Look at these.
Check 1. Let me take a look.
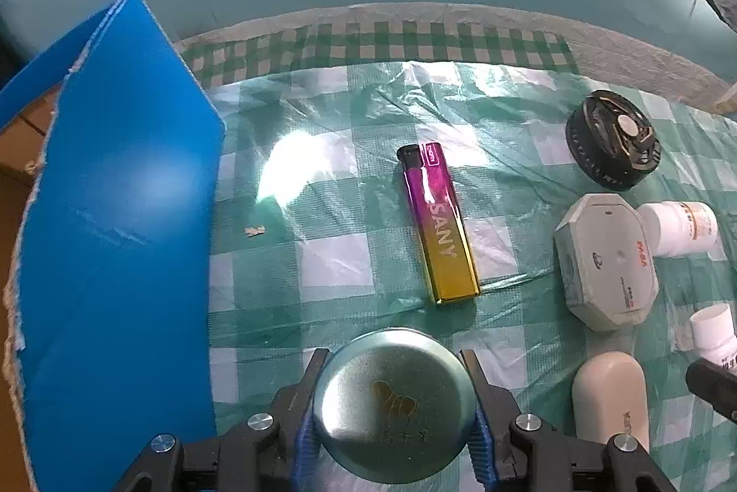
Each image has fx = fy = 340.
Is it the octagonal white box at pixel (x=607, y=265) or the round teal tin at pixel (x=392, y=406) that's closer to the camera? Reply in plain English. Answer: The round teal tin, I think.
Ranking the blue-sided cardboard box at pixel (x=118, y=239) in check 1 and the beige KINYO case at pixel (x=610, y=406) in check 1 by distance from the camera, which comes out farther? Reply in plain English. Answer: Probably the beige KINYO case.
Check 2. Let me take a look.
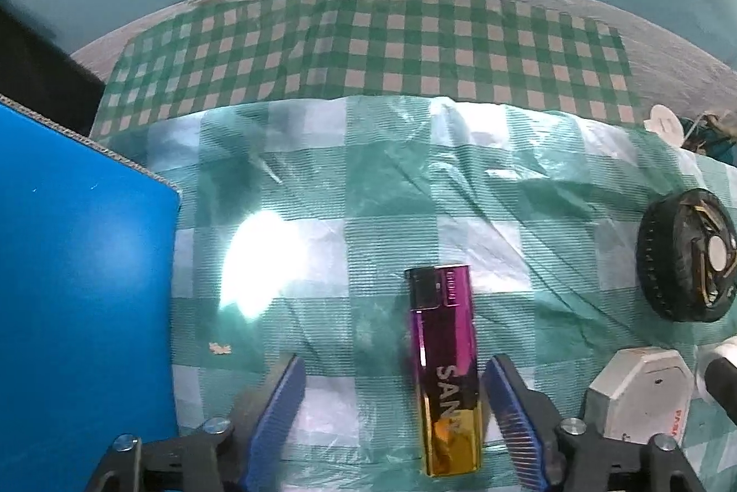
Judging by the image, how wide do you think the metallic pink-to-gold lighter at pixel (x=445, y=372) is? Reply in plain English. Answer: Just about 2.2 centimetres.
